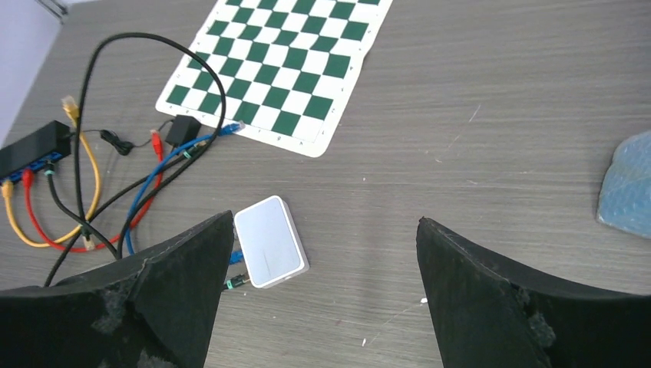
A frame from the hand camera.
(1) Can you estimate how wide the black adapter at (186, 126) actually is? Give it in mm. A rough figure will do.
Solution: 40 mm
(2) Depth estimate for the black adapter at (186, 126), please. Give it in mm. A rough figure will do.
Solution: 510 mm
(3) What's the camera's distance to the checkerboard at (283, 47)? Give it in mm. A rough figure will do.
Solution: 546 mm
